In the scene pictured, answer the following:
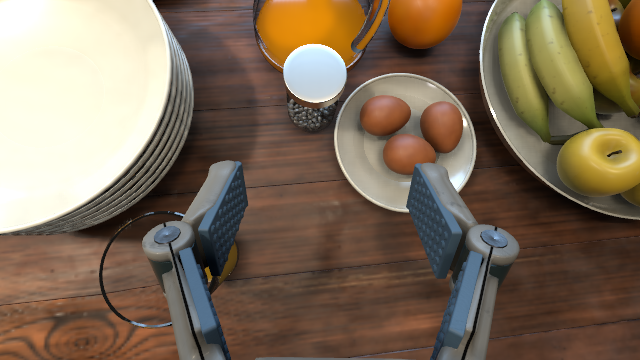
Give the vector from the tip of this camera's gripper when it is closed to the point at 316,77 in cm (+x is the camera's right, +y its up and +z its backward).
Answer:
(-0.7, 9.5, -12.7)

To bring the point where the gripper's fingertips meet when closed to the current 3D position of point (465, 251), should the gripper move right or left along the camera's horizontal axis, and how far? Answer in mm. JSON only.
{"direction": "right", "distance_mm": 44}

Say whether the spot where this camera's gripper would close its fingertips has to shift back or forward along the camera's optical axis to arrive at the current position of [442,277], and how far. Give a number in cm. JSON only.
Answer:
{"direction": "back", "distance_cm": 2.4}

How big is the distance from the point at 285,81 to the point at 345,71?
53 millimetres

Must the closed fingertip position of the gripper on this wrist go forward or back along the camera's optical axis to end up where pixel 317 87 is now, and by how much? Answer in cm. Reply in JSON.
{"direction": "forward", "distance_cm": 12.6}

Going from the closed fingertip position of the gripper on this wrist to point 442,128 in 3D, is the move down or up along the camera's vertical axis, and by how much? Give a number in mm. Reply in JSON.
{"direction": "up", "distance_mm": 58}

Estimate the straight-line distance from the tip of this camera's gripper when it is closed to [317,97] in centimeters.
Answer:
14.6

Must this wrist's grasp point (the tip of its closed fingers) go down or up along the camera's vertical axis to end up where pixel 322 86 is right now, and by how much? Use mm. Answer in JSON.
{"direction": "up", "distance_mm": 86}

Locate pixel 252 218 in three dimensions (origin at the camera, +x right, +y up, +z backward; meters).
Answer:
(-0.071, -0.040, -0.321)

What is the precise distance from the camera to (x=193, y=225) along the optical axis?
0.104m

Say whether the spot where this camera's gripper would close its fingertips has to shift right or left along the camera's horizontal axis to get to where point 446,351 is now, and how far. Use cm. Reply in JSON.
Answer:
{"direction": "right", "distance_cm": 2.7}

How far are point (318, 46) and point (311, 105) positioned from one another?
0.053 meters

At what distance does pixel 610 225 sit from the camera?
34.7 cm

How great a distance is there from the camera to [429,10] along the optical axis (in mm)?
307

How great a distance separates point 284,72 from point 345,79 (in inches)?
2.09

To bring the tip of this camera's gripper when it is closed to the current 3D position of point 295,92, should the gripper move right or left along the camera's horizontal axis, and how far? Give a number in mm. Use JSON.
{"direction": "left", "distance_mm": 24}

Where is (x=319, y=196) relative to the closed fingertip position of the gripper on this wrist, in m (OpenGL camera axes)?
(-0.004, -0.012, -0.193)

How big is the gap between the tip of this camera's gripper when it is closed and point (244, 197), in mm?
39

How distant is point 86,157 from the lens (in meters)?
0.252

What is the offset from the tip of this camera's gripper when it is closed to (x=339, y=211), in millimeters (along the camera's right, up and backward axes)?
(17, -28, -192)
